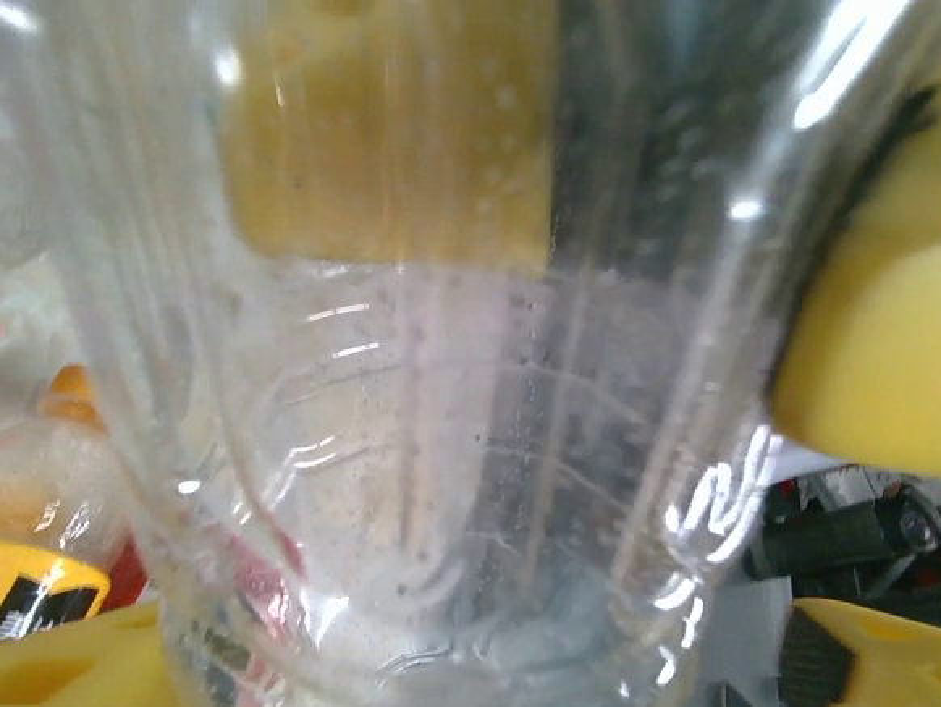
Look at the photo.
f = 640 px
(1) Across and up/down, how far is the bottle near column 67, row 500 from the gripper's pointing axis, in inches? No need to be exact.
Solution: 7 in left, 3 in down.
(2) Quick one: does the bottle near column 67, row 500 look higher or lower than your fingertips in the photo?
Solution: Higher.
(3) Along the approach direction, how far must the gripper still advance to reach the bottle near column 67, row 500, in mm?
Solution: Roughly 124 mm.
